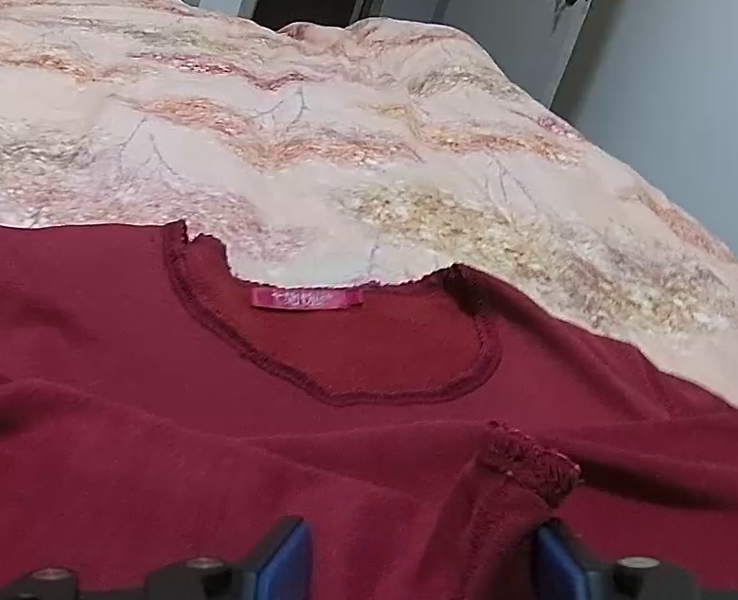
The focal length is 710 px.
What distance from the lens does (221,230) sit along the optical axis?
0.407 metres

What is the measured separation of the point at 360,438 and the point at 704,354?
1.010 ft

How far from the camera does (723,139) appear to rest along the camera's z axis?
193.8 centimetres

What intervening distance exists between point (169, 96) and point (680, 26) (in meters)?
2.067

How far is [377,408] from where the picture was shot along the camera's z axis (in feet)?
0.941

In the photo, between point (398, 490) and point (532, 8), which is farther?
point (532, 8)

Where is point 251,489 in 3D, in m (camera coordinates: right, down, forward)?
(-0.035, 0.055, 0.201)

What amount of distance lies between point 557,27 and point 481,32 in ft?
1.521

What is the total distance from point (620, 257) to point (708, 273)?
9.5 centimetres

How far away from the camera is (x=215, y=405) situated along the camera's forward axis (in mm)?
252

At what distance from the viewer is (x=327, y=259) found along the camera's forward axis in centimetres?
40.6

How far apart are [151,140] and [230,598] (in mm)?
475

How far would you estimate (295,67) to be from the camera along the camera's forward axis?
0.995 metres

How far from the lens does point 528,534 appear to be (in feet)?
0.450

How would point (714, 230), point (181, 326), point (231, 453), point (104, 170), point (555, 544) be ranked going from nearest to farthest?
point (555, 544) < point (231, 453) < point (181, 326) < point (104, 170) < point (714, 230)

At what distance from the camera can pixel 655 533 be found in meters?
0.245

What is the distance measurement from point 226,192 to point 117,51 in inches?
20.21

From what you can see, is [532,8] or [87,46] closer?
[87,46]

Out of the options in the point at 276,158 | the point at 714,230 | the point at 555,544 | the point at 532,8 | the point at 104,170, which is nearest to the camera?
the point at 555,544

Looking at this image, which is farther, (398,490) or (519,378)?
(519,378)

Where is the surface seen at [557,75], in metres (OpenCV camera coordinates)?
(0.607, -0.749, 2.178)

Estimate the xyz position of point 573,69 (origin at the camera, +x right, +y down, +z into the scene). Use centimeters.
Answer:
(81.1, -94.7, 266.3)

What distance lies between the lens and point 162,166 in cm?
47.1
